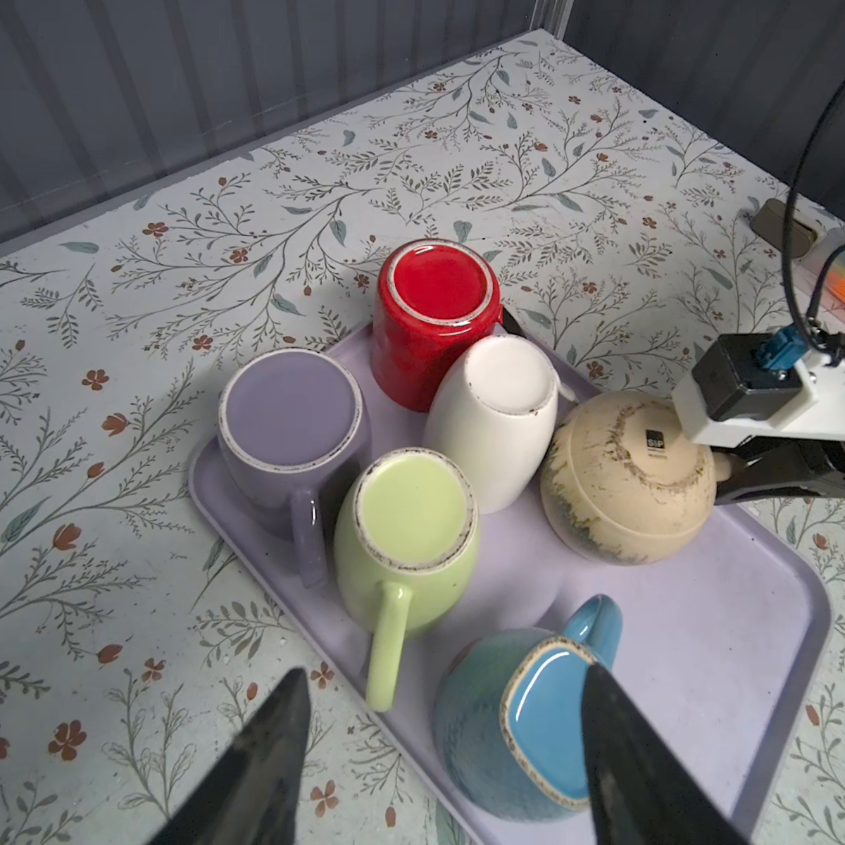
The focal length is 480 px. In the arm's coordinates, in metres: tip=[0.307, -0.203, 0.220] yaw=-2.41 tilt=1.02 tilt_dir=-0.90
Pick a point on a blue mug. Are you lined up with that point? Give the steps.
Blue mug: at (511, 688)
Spot straight below the gripper: (405, 721)
Error right in the image ≈ 0.038 m
Error up in the image ≈ 0.008 m
Image right, in the arm's axes = (cos(yaw), sin(yaw)) = (cos(-2.41), sin(-2.41)) = (-0.744, -0.668)
Image up, in the arm's axes = (-sin(yaw), cos(yaw)) = (0.668, -0.744)
Move = error right * image right + error up * image up = 0.038 * (-0.744, -0.668) + 0.008 * (0.668, -0.744) = (-0.023, -0.031) m
New position = tip + move = (0.307, -0.203) + (-0.023, -0.031) = (0.284, -0.234) m
Length of the move = sqrt((-0.023)^2 + (-0.031)^2) = 0.039 m
Lined up (within 0.02 m)? 0.039 >= 0.02, so no
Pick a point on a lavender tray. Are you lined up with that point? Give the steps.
Lavender tray: at (727, 614)
Spot straight below the gripper: (405, 721)
Error right in the image ≈ 0.216 m
Error up in the image ≈ 0.058 m
Image right, in the arm's axes = (cos(yaw), sin(yaw)) = (cos(-2.41), sin(-2.41)) = (-0.744, -0.668)
Image up, in the arm's axes = (-sin(yaw), cos(yaw)) = (0.668, -0.744)
Move = error right * image right + error up * image up = 0.216 * (-0.744, -0.668) + 0.058 * (0.668, -0.744) = (-0.122, -0.187) m
New position = tip + move = (0.307, -0.203) + (-0.122, -0.187) = (0.185, -0.390) m
Length of the move = sqrt((-0.122)^2 + (-0.187)^2) = 0.223 m
Lined up (within 0.02 m)? 0.223 >= 0.02, so no
